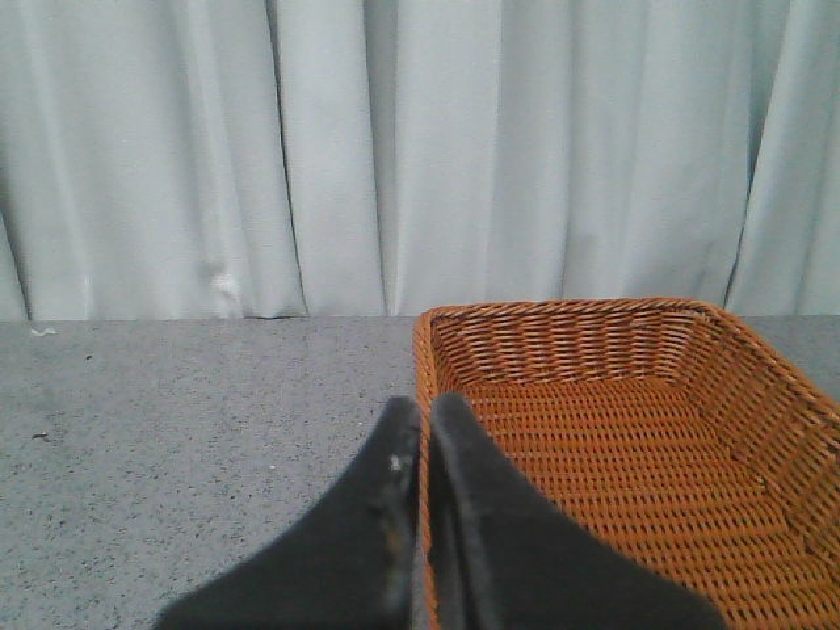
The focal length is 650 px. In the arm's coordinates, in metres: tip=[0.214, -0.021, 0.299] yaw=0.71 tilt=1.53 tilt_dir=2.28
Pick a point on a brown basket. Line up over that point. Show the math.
Brown basket: pixel (654, 419)
Spot straight below the gripper: below the image
Offset right in the image ≈ 0.179 m
Offset up in the image ≈ 0.294 m
Image right, in the arm's axes = (cos(yaw), sin(yaw)) = (cos(0.71), sin(0.71)) = (0.758, 0.652)
Image up, in the arm's axes = (-sin(yaw), cos(yaw)) = (-0.652, 0.758)
Move = offset right · image right + offset up · image up = 0.179 · (0.758, 0.652) + 0.294 · (-0.652, 0.758) = (-0.056, 0.340) m
Target = tip + move = (0.214, -0.021) + (-0.056, 0.340) = (0.158, 0.319) m
Length of the move = √((-0.056)² + 0.340²) = 0.345 m
Lined up before moving (within 0.02 m)? 0.345 ≥ 0.02, so no
